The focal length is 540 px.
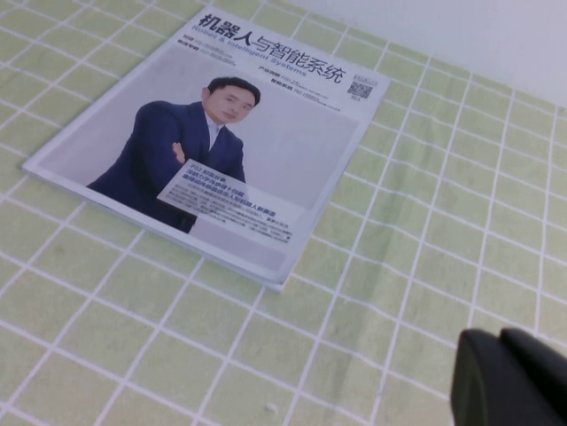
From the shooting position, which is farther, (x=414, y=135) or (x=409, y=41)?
(x=409, y=41)

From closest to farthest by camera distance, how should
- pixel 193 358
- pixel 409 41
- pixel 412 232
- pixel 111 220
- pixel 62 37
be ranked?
1. pixel 193 358
2. pixel 111 220
3. pixel 412 232
4. pixel 62 37
5. pixel 409 41

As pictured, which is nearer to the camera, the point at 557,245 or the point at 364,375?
the point at 364,375

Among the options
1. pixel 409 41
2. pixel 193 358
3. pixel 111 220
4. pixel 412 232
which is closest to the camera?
pixel 193 358

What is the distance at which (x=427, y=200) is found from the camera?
18.55 inches

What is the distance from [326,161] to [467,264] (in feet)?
0.480

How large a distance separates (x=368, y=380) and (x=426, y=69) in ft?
1.234

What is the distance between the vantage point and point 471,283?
42.2 centimetres

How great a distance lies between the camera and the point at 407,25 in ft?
1.970

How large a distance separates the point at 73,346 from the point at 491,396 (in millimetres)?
298

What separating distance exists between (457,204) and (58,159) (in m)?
0.334

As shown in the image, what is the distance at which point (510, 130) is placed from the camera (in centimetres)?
55.6

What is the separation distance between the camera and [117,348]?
33.8 cm

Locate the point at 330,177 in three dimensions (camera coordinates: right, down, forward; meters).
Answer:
(0.043, -0.041, 0.466)

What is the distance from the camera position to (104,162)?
16.77 inches

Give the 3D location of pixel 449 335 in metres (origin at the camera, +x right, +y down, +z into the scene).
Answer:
(0.121, 0.079, 0.390)

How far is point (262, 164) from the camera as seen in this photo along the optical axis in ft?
1.504

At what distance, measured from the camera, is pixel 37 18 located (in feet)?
1.720

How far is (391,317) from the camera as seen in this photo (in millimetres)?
390

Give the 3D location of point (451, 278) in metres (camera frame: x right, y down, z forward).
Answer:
(0.133, 0.042, 0.422)

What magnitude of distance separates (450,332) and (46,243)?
0.292m

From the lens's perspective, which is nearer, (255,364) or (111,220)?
(255,364)

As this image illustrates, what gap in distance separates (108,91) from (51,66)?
2.31 inches
